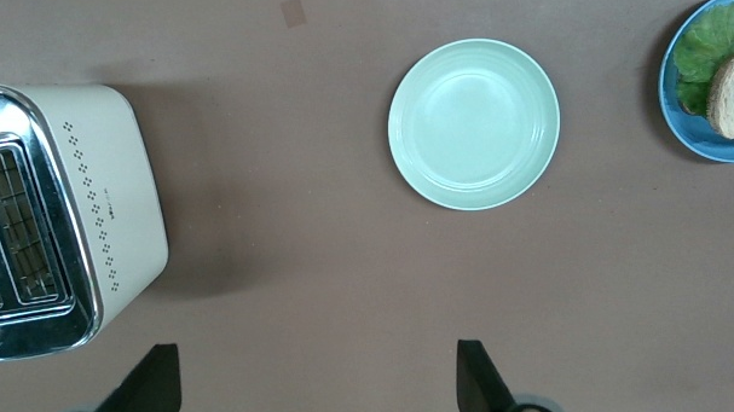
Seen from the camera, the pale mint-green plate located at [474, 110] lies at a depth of 56.1 centimeters.
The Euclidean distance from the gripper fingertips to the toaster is 34.7 centimeters.
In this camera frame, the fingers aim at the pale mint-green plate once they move up.
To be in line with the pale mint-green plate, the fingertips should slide 15.8 centimeters right.
